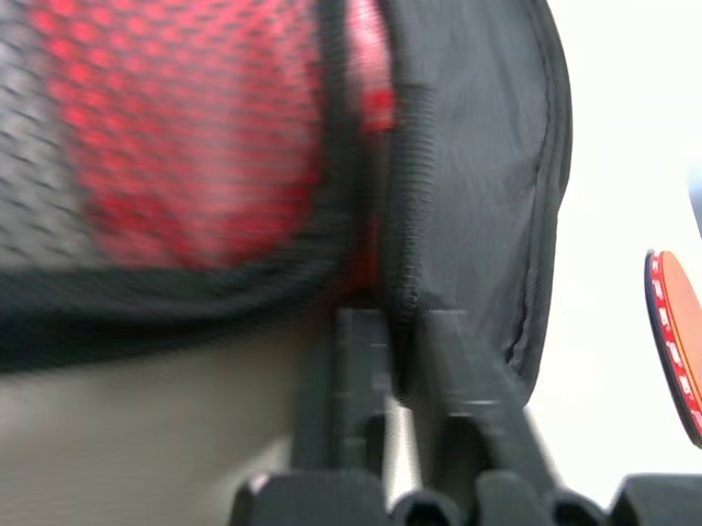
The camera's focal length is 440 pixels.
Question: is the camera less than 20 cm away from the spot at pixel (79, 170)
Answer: Yes.

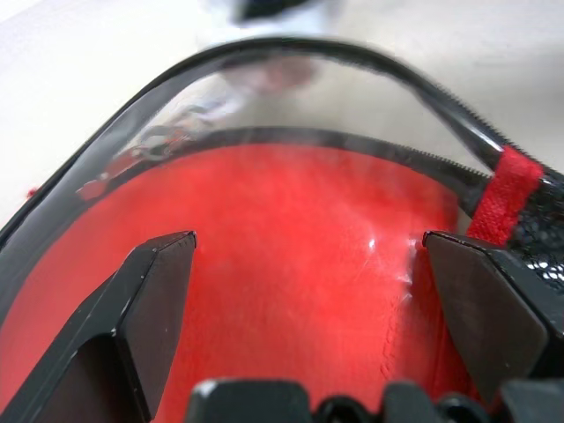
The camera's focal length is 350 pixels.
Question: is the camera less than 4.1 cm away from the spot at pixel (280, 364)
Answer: No.

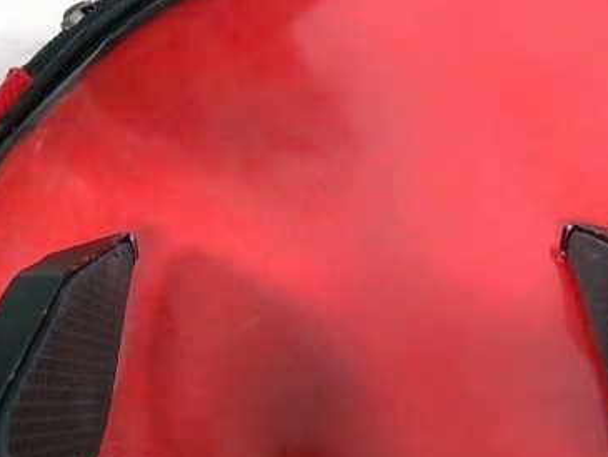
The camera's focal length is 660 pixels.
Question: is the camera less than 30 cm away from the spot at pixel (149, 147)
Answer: Yes.

